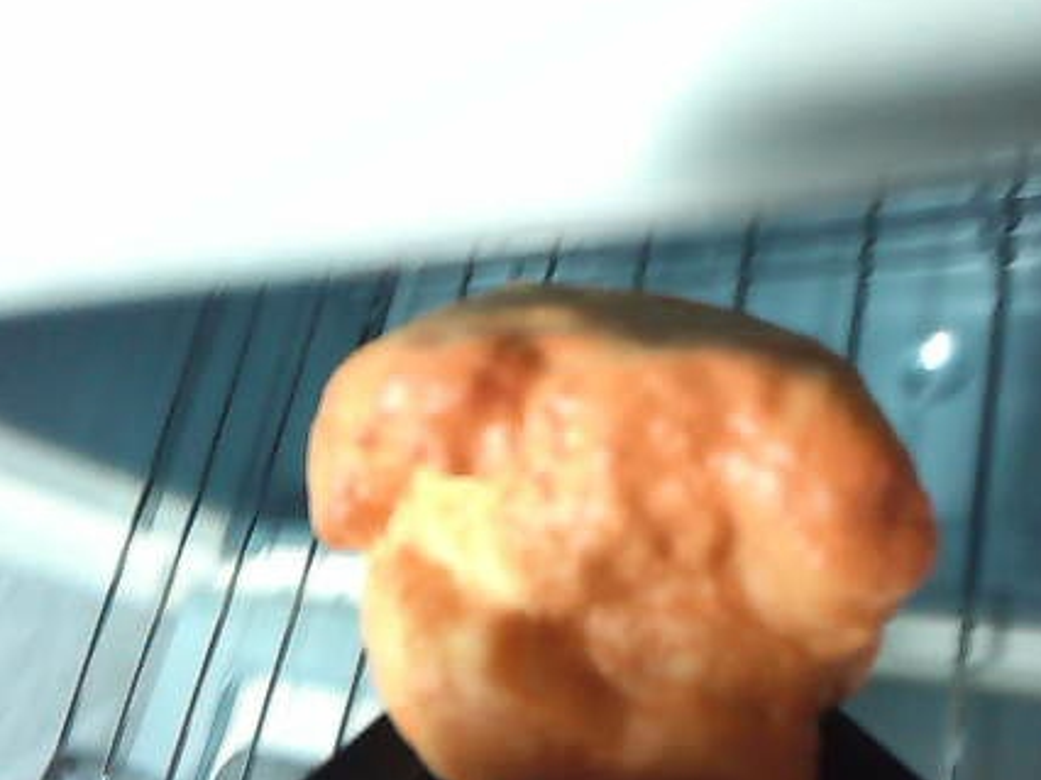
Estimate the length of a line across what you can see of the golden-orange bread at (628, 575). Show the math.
Actual size ≈ 4.5 cm
Edge pixels: (314, 425), (856, 685)
Apparent size = √((856 − 314)² + (685 − 425)²) = 601 px
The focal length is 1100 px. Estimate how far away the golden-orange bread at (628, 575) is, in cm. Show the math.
Depth = focal length × actual size ÷ apparent size = 1100 × 4.5 ÷ 601 = 8.2 cm
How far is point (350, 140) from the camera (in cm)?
8.0
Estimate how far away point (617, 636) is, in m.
0.077
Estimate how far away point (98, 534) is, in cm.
29.1
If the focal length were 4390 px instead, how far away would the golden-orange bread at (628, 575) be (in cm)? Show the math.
Depth = focal length × actual size ÷ apparent size = 4390 × 4.5 ÷ 601 = 32.9 cm
